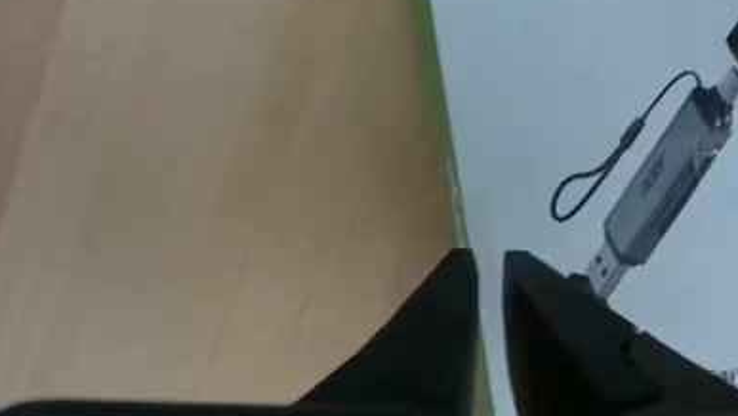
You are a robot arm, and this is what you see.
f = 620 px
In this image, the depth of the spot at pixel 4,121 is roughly 117 mm.
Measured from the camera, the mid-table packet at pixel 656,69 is 110 mm away.
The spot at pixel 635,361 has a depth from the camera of 65 mm.
